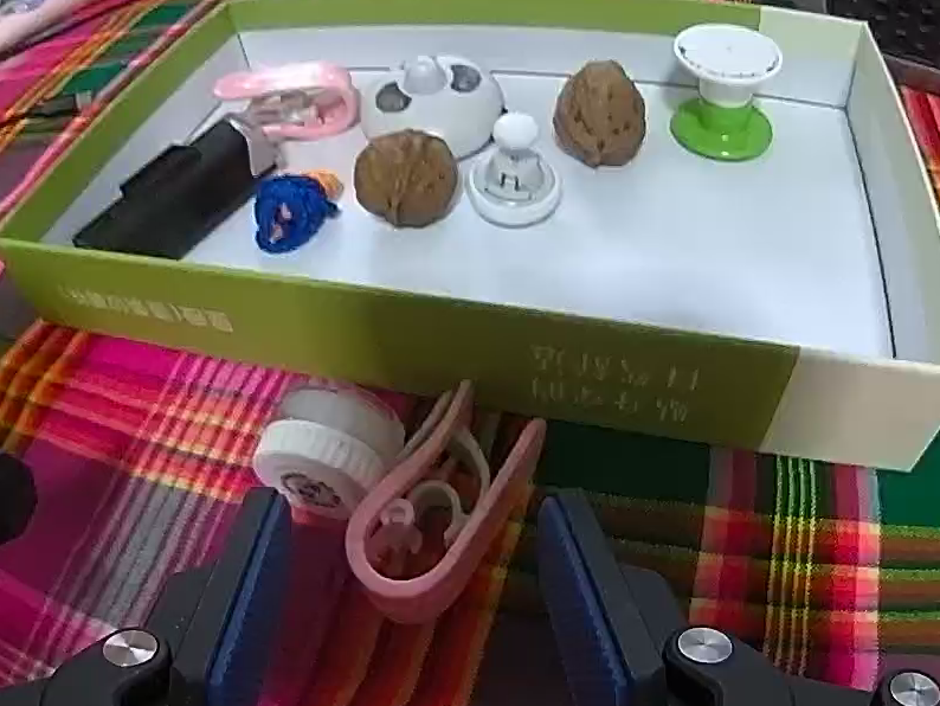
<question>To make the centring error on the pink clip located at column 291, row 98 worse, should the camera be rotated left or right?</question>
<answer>Right</answer>
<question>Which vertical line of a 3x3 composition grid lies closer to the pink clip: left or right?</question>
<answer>Left</answer>
